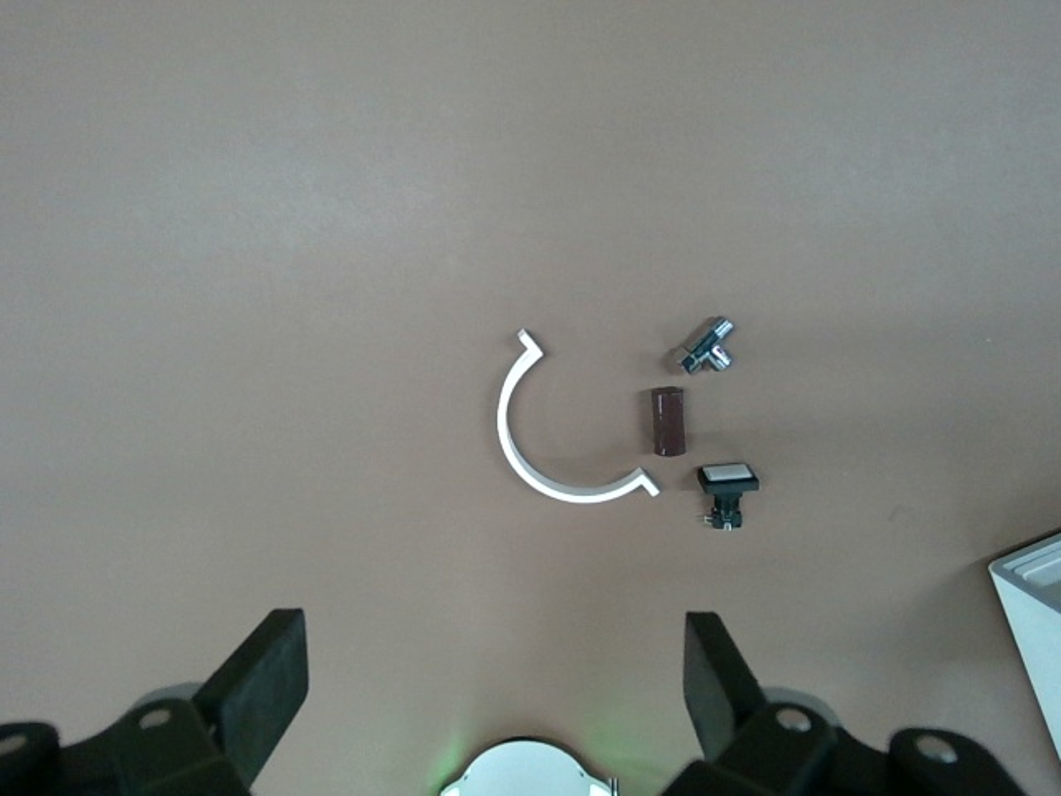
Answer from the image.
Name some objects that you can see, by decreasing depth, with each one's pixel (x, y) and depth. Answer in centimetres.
white curved plastic part: [566, 493]; 61.6 cm
black plastic mount: [726, 485]; 59.7 cm
dark brown cylinder: [667, 403]; 59.1 cm

